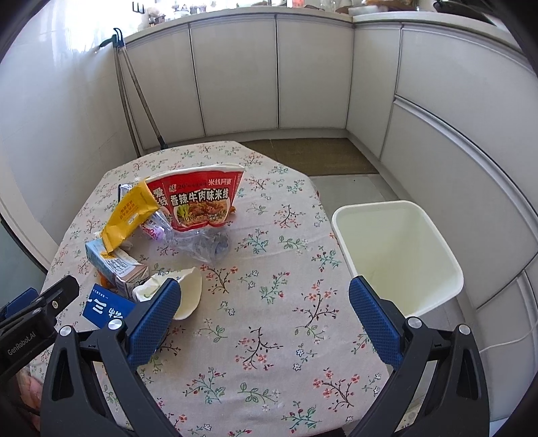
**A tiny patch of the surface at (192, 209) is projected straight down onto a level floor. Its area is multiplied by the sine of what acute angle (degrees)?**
about 16°

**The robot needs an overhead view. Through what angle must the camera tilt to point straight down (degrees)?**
about 44°

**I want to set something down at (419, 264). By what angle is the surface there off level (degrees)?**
about 88°

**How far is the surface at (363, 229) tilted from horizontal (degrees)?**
about 75°

